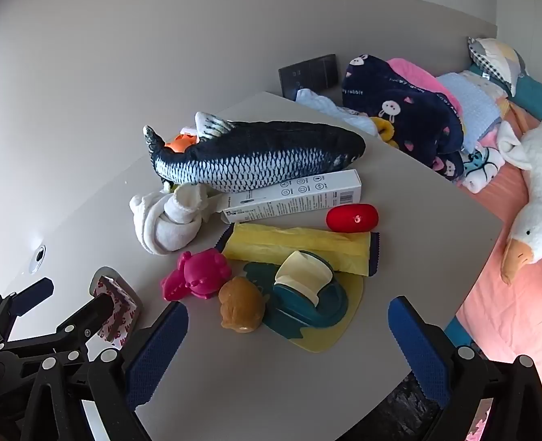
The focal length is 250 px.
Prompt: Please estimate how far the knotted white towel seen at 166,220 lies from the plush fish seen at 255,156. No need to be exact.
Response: 107 mm

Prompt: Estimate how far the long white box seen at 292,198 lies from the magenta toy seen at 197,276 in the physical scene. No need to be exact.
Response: 114 mm

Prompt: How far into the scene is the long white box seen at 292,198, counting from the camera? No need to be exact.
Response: 240 mm

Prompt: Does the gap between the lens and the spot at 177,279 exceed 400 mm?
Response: no

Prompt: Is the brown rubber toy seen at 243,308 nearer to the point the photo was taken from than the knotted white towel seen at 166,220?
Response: yes

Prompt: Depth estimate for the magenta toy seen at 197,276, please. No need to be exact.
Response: 195 mm

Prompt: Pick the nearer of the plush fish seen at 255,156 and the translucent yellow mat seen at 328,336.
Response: the translucent yellow mat

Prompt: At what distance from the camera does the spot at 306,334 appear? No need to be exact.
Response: 183 mm

